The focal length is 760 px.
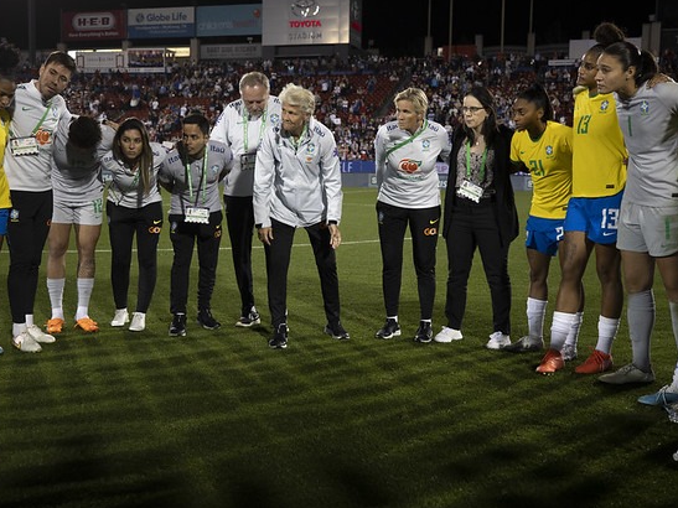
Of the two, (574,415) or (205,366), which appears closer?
(574,415)

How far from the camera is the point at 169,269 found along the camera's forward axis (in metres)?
10.5

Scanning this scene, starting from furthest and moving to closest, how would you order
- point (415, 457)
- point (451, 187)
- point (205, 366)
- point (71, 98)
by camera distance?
point (71, 98) → point (451, 187) → point (205, 366) → point (415, 457)

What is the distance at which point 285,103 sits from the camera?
6.32 m

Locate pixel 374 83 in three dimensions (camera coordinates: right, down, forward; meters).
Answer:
(2.12, -10.13, 45.42)

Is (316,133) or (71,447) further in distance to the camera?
(316,133)

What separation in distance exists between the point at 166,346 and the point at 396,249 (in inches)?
85.3

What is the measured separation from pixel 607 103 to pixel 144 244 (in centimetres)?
413

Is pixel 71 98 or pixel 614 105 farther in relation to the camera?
pixel 71 98

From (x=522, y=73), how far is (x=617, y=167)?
3986cm

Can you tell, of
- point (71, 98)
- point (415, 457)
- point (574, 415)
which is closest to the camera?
point (415, 457)

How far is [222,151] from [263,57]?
47.4m

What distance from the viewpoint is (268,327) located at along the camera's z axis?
714 cm

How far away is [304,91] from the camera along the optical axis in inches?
250

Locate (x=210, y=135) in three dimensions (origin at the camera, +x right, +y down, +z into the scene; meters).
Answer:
(-1.29, -1.18, 7.55)

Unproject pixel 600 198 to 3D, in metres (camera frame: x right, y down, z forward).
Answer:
(1.82, -0.39, 5.44)

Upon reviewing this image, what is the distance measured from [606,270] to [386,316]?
2277 mm

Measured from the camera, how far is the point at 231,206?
23.9 feet

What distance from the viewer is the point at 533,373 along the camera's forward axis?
567 centimetres

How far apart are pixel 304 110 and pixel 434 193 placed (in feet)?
4.57

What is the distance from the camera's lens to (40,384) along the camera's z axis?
16.7 ft

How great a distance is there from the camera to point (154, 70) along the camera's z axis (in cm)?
5134

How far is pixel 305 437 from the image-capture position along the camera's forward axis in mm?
4142
